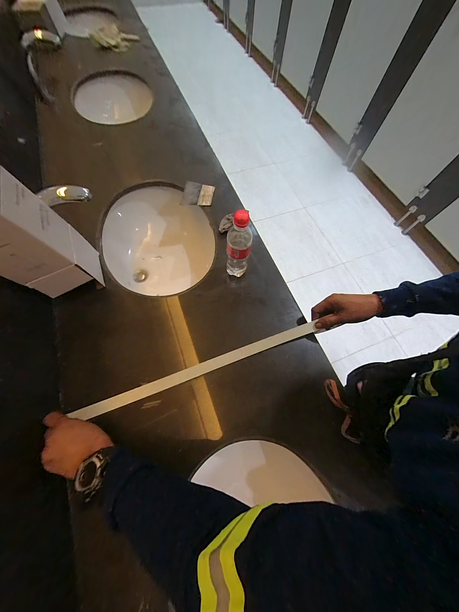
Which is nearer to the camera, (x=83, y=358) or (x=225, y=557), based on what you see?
(x=225, y=557)

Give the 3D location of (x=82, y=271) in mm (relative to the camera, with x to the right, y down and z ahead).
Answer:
(-325, -75, 445)

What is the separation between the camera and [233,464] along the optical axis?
0.545 metres

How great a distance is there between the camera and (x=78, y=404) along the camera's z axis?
0.424 meters

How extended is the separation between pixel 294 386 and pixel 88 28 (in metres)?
1.880

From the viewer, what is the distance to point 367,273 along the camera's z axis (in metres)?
1.519

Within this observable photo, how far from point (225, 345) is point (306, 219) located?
1.648 m

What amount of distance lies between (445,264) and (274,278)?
1.743 meters

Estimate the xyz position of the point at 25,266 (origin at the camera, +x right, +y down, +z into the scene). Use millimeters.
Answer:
(-387, -75, 382)

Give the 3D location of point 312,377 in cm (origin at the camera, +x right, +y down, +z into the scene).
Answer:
(19.5, 16.8, 47.3)

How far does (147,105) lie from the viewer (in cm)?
93.5

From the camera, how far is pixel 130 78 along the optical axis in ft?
3.113

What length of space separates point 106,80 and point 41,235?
3.608ft

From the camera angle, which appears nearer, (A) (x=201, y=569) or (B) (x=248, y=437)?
(A) (x=201, y=569)

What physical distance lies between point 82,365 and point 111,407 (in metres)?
0.124

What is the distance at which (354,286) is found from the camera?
4.873 feet

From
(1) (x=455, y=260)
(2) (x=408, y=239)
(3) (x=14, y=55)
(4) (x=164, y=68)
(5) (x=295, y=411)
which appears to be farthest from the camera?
(2) (x=408, y=239)

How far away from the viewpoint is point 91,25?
3.289ft

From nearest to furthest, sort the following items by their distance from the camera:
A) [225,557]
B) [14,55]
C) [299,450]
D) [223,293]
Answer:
[225,557]
[299,450]
[223,293]
[14,55]

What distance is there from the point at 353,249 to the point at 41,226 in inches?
73.73

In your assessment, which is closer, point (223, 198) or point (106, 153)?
point (223, 198)

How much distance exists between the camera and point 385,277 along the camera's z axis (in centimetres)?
149.6

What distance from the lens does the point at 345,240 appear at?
1668mm
